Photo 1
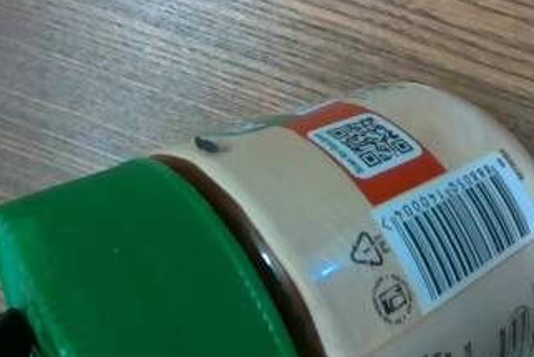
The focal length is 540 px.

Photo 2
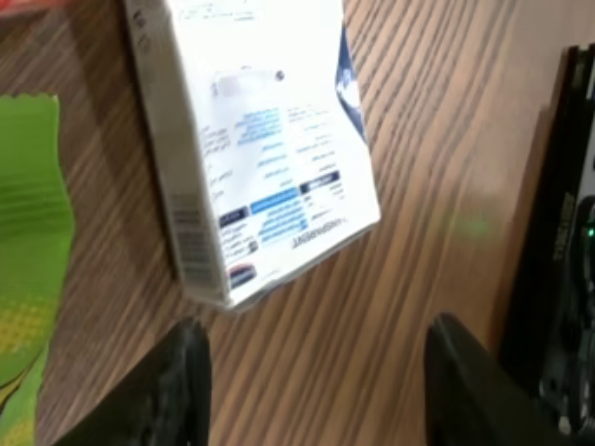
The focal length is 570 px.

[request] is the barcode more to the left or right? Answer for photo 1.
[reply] Right
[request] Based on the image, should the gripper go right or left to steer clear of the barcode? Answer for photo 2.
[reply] Right
